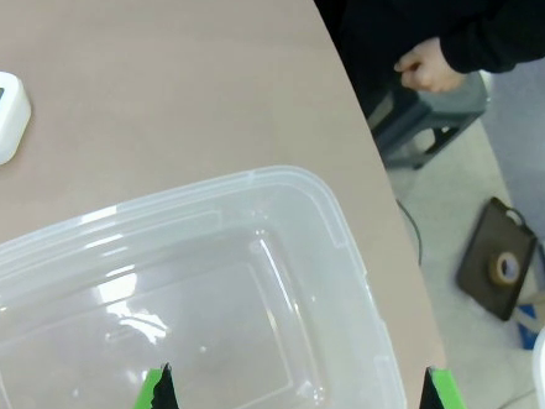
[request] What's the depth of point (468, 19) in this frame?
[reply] Around 0.519 metres
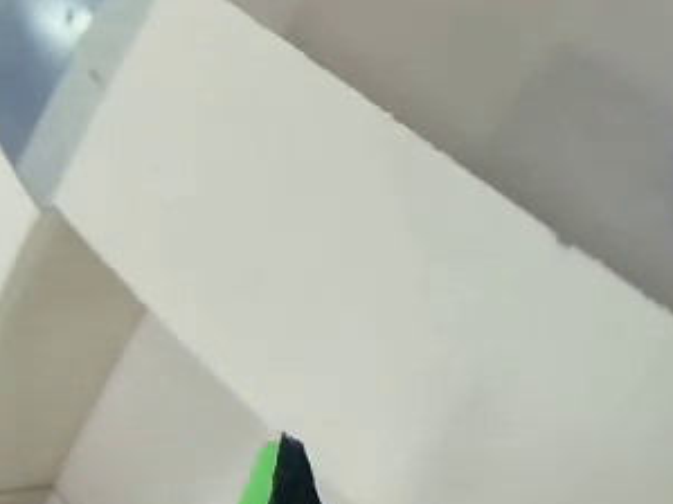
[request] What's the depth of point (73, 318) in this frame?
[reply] Around 0.426 metres
